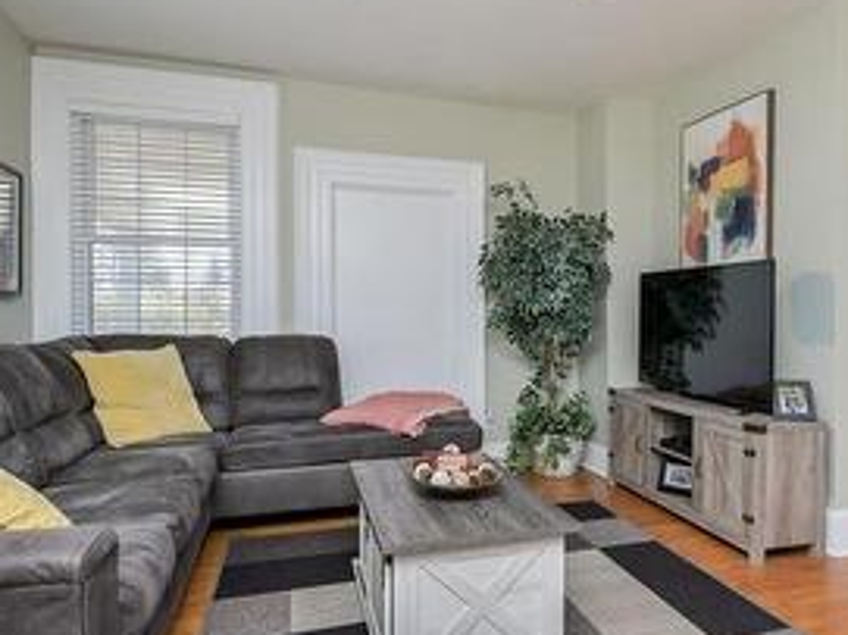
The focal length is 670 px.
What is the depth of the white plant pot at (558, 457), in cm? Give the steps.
Opposite edges: (533, 457), (583, 457)
True span ~ 33.9 cm
Span in the image = 583 - 533 = 50 px
Depth = focal length * true span / span in the image = 670 * 33.9 / 50 = 454.3 cm
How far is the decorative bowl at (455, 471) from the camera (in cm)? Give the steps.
Opposite edges: (410, 472), (500, 472)
True span ~ 29.4 cm
Span in the image = 500 - 410 = 90 px
Depth = focal length * true span / span in the image = 670 * 29.4 / 90 = 218.9 cm
